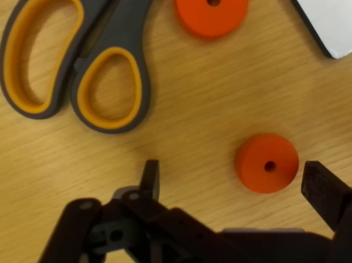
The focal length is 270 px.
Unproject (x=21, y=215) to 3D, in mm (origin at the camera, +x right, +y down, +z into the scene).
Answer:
(-92, 50, 162)

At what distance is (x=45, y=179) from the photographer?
15.7 cm

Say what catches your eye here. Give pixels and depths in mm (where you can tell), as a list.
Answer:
- orange ring (259, 160)
- worktop (195, 117): 152 mm

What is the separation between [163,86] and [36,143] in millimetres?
78

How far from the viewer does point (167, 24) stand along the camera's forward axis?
0.138 meters

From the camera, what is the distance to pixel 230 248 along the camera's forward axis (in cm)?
7.7

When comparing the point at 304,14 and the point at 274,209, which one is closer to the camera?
the point at 304,14

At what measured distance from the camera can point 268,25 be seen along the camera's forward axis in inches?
5.57

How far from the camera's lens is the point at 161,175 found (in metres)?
0.161

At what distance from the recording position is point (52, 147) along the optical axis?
15.2 centimetres

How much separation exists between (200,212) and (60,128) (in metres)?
0.097

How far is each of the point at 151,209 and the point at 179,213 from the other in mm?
14

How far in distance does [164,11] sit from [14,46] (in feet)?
0.242

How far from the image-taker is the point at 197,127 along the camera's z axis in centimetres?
15.4

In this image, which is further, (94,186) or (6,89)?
(94,186)

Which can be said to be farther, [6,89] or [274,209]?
[274,209]

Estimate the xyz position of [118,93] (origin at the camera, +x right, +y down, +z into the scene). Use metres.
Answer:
(-0.031, -0.021, 0.146)

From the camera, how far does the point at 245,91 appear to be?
15.0cm
